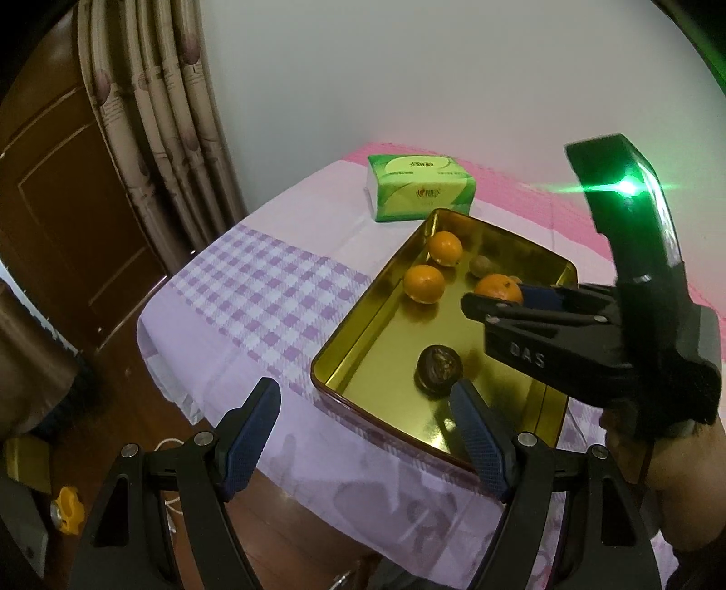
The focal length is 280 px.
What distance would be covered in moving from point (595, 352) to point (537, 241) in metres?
0.322

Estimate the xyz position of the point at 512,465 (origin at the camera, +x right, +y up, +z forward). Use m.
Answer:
(0.042, -0.045, 0.062)

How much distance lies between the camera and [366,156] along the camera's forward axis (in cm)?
50.7

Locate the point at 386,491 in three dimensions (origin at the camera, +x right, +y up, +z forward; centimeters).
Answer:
(1.6, -13.2, 16.9)

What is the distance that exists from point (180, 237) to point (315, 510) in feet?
3.588

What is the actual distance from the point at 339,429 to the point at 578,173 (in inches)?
8.54

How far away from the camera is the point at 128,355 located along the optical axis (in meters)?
0.809

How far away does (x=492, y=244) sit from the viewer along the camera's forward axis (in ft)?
0.947

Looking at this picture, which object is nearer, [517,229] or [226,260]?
[226,260]

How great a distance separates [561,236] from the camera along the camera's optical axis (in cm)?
34.4

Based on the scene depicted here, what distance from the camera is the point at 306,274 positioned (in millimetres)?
297

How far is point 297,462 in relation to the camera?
18.4cm

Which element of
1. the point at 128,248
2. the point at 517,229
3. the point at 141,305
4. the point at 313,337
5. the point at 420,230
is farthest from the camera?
the point at 141,305

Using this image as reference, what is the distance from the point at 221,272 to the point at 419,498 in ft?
1.036

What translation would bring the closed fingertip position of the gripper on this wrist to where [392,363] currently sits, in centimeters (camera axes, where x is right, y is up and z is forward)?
(2.4, -1.3, 10.2)

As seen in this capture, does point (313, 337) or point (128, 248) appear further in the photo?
point (128, 248)

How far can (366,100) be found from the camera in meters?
0.499

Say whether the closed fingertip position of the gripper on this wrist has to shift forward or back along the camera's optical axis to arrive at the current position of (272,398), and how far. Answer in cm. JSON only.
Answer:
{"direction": "back", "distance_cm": 2.9}

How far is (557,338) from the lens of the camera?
0.312 feet

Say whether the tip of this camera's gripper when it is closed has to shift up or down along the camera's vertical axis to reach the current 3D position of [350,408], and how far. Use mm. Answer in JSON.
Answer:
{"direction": "down", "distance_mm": 29}

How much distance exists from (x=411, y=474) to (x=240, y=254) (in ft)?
1.015

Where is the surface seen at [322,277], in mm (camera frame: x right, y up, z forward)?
(-44, 31, 293)

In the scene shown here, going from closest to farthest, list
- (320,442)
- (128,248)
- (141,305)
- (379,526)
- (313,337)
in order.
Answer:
(379,526), (320,442), (313,337), (128,248), (141,305)

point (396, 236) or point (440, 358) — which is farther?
point (396, 236)

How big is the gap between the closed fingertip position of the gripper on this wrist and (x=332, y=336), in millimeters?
71

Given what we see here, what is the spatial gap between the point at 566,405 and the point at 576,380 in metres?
0.100

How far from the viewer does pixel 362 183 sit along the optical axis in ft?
1.407
